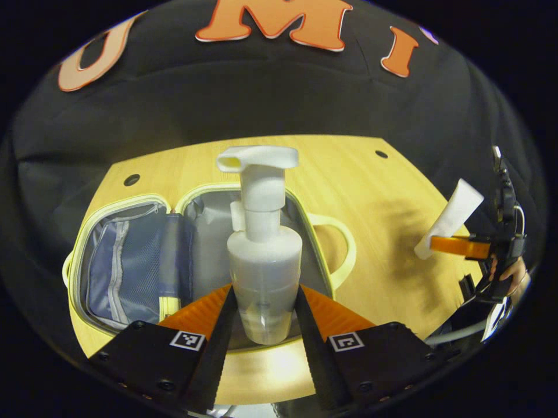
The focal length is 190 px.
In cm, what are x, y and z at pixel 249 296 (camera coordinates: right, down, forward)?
(-1.8, 6.4, 10.7)

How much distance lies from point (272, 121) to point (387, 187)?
418mm

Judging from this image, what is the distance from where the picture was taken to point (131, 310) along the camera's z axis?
181 mm

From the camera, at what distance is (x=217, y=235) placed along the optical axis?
0.33 metres

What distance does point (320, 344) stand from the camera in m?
0.07

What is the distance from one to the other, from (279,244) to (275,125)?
1.813 ft

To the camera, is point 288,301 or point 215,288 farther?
point 215,288

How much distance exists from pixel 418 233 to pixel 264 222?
473 millimetres

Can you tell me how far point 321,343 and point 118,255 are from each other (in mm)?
364

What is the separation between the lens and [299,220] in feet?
1.05

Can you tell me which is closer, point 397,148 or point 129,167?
point 129,167

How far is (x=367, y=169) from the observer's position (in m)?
0.53

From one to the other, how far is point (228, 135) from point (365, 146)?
514 millimetres

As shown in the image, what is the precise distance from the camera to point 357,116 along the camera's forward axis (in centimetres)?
56.1

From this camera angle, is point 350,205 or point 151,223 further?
point 350,205

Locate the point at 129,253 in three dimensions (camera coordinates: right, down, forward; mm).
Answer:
(-270, 91, 248)

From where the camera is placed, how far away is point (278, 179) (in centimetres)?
8.9

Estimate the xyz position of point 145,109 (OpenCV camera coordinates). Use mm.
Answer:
(-351, -310, 332)

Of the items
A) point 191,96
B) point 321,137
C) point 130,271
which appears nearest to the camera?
point 130,271

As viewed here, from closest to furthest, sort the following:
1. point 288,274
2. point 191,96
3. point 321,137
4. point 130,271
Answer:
1. point 288,274
2. point 130,271
3. point 191,96
4. point 321,137

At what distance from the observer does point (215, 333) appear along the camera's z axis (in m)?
0.07

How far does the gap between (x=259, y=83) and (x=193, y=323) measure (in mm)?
539

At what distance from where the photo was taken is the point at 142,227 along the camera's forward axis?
28.6 centimetres
